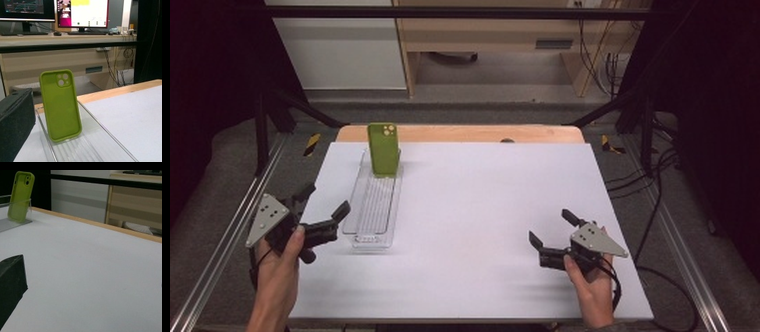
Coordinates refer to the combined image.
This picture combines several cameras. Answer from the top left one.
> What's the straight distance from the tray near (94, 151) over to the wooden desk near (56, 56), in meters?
1.287m.
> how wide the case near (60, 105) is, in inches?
3.0in.
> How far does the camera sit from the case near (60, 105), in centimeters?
34.4cm.
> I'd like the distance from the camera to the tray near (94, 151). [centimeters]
31.3cm.
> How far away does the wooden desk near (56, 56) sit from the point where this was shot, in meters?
1.485m.
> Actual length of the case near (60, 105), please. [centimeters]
15.7cm.
